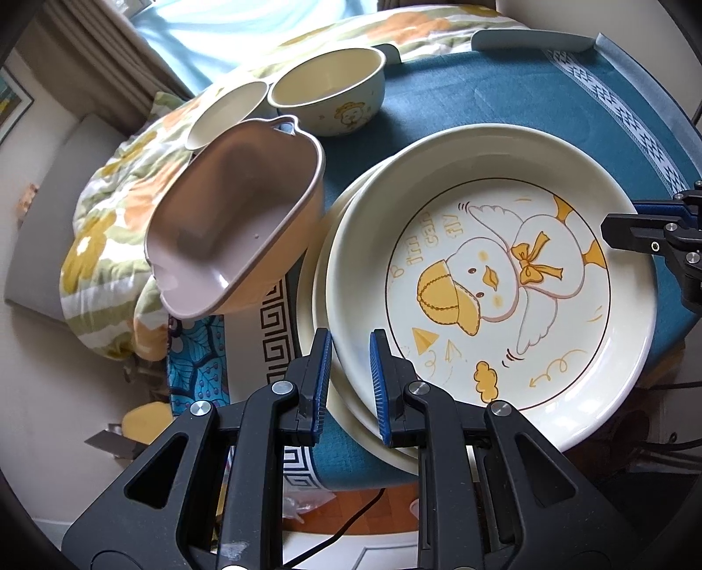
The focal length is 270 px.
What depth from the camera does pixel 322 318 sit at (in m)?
0.13

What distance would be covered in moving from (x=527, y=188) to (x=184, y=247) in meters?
0.27

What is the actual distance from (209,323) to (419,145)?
0.677 feet

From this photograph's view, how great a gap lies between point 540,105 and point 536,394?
0.882 ft

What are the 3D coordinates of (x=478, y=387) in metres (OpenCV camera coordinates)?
(0.061, 0.056, 0.110)

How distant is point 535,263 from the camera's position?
120 mm

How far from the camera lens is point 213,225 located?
0.23m

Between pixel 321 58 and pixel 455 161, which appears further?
pixel 321 58

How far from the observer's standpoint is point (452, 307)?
0.13 m

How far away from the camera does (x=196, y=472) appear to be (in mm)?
42

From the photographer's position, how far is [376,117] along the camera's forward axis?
23.5cm

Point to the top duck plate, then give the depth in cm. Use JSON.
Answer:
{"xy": [496, 281], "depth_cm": 12.6}

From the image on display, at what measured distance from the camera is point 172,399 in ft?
0.55

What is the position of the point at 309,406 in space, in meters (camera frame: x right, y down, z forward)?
(-0.012, 0.040, 0.072)

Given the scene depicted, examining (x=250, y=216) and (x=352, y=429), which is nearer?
(x=352, y=429)

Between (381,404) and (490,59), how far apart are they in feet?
1.25

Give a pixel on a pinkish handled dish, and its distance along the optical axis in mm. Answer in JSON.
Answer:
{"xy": [233, 227], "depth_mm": 230}

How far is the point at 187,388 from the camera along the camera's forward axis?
182mm

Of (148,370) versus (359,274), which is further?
(148,370)
